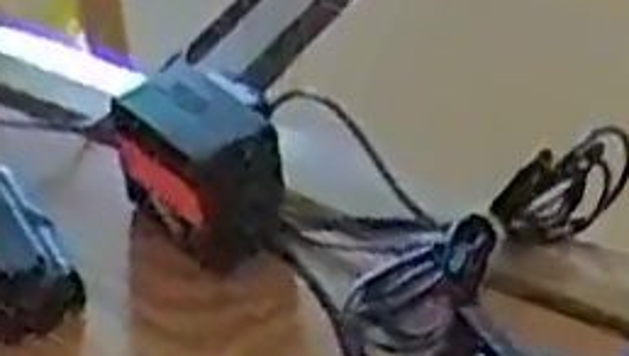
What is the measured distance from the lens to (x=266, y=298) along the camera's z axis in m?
0.678

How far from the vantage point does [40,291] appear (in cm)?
70.9

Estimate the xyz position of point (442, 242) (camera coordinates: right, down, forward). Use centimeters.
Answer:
(5.8, 3.0, 67.9)

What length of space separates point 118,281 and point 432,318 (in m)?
0.159

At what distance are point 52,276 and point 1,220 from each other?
0.140ft

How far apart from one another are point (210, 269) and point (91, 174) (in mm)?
105

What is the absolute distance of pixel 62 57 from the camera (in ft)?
2.888

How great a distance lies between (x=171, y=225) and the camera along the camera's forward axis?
0.710 m

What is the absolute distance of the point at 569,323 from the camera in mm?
657

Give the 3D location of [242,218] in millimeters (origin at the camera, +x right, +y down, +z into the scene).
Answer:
(-34, 19, 697)

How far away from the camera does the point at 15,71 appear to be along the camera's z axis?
0.858 meters

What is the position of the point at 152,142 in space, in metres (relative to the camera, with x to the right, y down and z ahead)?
(-0.077, -0.017, 0.700)

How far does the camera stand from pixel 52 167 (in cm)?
76.3

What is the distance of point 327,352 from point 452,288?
6.1 centimetres

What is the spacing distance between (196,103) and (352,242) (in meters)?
0.099

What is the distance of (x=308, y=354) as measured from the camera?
656 millimetres

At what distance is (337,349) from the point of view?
655 millimetres
